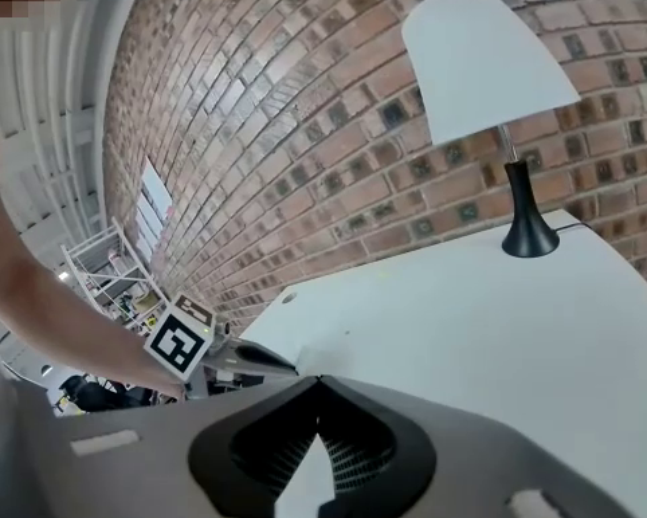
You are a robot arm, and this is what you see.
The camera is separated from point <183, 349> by 18 cm.
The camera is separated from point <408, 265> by 42 cm.
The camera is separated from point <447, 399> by 15 cm.
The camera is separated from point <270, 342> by 43 cm.
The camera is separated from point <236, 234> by 74 cm.
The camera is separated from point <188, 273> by 117 cm.
